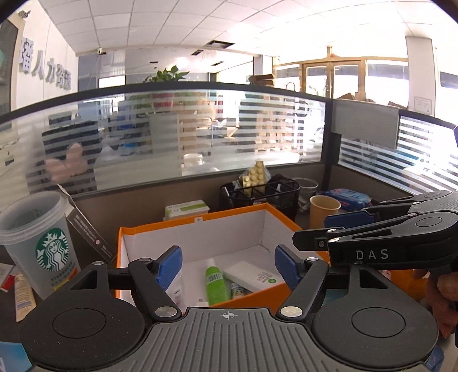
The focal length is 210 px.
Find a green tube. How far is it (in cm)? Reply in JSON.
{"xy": [215, 281], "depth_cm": 34.1}
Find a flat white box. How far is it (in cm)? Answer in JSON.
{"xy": [252, 276], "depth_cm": 34.0}
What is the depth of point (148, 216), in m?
0.475
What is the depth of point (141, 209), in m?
0.462
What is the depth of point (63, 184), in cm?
36.1
